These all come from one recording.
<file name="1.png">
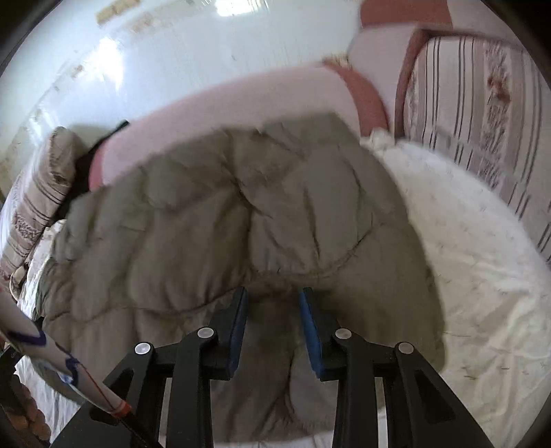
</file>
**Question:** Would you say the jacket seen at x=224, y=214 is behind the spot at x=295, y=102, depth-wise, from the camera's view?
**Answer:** no

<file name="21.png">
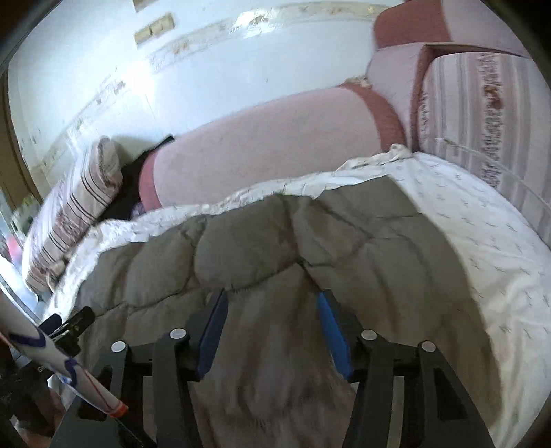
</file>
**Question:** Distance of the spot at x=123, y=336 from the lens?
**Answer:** 0.157 metres

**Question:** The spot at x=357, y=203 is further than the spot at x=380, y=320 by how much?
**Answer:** 0.080 metres

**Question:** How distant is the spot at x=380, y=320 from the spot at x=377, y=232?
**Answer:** 0.082 metres

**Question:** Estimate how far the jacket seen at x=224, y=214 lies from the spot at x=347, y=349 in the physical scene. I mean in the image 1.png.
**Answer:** 0.128 metres

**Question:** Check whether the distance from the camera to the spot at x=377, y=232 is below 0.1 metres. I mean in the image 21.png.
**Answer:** no

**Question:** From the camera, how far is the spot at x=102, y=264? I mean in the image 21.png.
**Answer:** 0.210 metres

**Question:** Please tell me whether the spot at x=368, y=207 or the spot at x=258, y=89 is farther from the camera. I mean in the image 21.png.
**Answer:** the spot at x=258, y=89

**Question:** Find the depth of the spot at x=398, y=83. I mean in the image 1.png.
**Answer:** 0.349 metres

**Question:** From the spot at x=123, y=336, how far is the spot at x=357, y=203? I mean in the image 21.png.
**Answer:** 0.277 metres

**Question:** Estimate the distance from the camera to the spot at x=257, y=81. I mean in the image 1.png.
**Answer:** 0.393 metres

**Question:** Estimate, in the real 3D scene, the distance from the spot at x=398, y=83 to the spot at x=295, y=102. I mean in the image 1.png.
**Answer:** 0.281 metres

